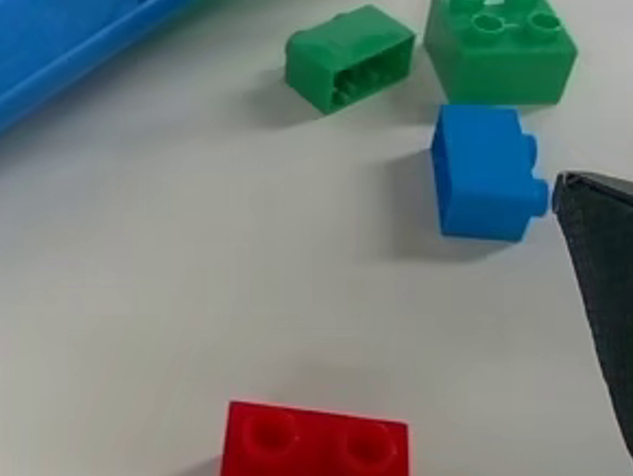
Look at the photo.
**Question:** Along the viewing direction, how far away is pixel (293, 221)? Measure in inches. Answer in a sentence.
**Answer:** Pixel (293, 221) has a depth from the camera of 8.4 inches.

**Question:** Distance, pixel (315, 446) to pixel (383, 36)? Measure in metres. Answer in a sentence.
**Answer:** The segment joining pixel (315, 446) and pixel (383, 36) has a length of 0.133 metres.

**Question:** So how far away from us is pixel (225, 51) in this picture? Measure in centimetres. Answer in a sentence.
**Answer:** The depth of pixel (225, 51) is 25.7 centimetres.

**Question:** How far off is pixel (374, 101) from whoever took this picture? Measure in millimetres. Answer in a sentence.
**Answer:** The range from the camera to pixel (374, 101) is 247 millimetres.

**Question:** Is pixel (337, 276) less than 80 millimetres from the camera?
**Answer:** Nope.

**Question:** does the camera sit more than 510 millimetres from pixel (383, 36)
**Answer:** Nope.

